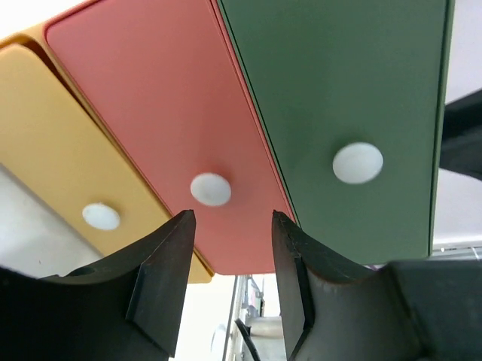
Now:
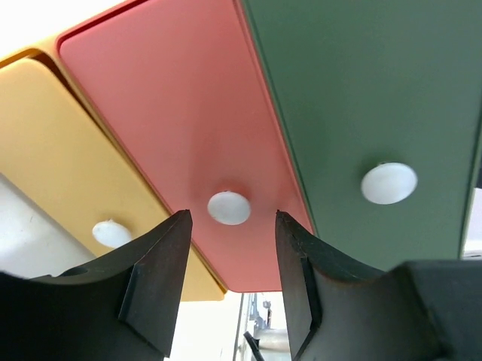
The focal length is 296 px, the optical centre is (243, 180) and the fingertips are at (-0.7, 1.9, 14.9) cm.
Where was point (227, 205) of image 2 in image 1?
[208, 186]
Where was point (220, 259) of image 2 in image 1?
[205, 242]
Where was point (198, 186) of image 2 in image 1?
[182, 169]
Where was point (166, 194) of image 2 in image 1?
[154, 181]
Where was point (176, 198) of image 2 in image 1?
[164, 185]
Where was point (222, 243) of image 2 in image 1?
[207, 225]
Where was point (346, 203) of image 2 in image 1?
[320, 183]
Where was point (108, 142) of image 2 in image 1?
[98, 130]
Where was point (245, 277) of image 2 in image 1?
[230, 259]
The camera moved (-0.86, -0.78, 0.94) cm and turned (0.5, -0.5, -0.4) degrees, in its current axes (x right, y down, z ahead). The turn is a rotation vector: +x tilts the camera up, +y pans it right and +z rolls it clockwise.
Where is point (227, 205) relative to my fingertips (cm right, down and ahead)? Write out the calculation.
Same point in image 1: (208, 186)
Lens distortion: small
Corrected for the turn = (208, 186) rotated by (-0.5, 0.5, 0.4) degrees = (211, 188)
Parallax in y = 188 - 205 = -17 px
Pixels from centre = 188 - 180 = 8 px
Depth = (focal length × move down - pixels from centre × move ahead) / parallax = (296 × (-0.78) - 8 × 0.94) / (-17) = (-230.88 - 7.52) / (-17) = -238.4 / (-17) = 14.0 cm
Right of the camera = (x - centre x) × depth / focal length = (227 - 243) × 14.0 / 296 = -0.8 cm
Down from the camera = (y - centre y) × depth / focal length = (205 - 180) × 14.0 / 296 = 1.2 cm
Offset = (right, down, depth) - fingertips = (-0.8, 1.2, 14.0) - (-0.7, 1.9, 14.9) = (-0.1, -0.7, -0.9) cm
Is that point where the fingertips would close? maybe
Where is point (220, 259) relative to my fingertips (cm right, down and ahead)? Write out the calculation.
Same point in image 1: (205, 242)
Lens distortion: small
Corrected for the turn = (205, 242) rotated by (-0.5, 0.5, 0.4) degrees = (207, 244)
Parallax in y = 244 - 259 = -15 px
Pixels from centre = 244 - 180 = 64 px
Depth = (focal length × move down - pixels from centre × move ahead) / parallax = (296 × (-0.78) - 64 × 0.94) / (-15) = (-230.88 - 60.16) / (-15) = -291.04 / (-15) = 19.4 cm
Right of the camera = (x - centre x) × depth / focal length = (220 - 243) × 19.4 / 296 = -1.5 cm
Down from the camera = (y - centre y) × depth / focal length = (259 - 180) × 19.4 / 296 = 5.2 cm
Offset = (right, down, depth) - fingertips = (-1.5, 5.2, 19.4) - (-0.7, 1.9, 14.9) = (-0.8, 3.3, 4.5) cm
Is that point where the fingertips would close? no
